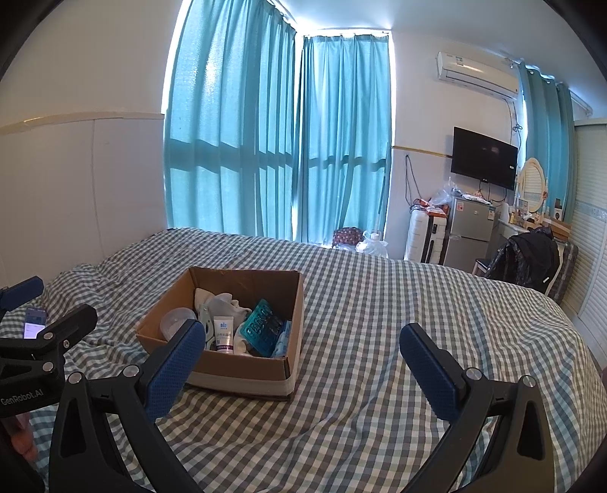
For this image, determine the depth of the teal blister pack at (262,327). I need it in centimeters. Roughly is fine.
approx. 37 cm

For this image, determine the depth of the surface at (141,251). I need it in centimeters. Roughly is fine.
approx. 64 cm

For this image, determine the depth of the surface at (471,210). I need it in centimeters. Roughly is fine.
approx. 146 cm

